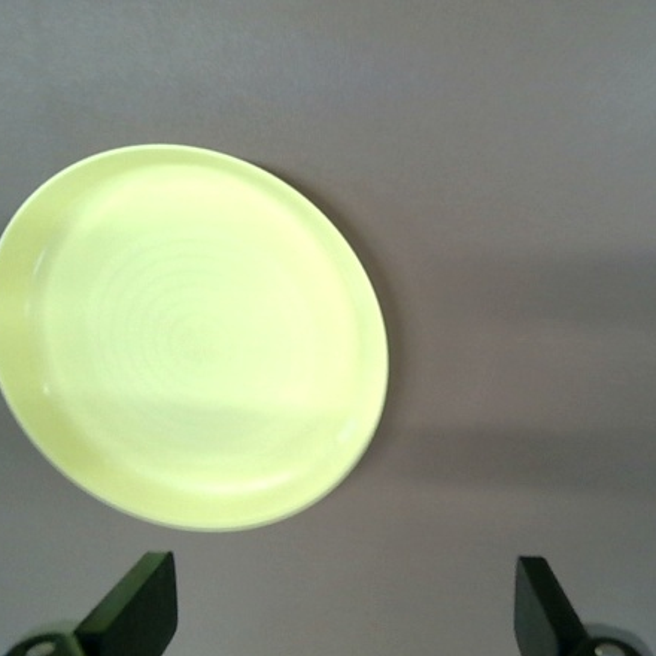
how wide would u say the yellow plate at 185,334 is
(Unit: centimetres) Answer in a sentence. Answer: It measures about 18.7 cm.
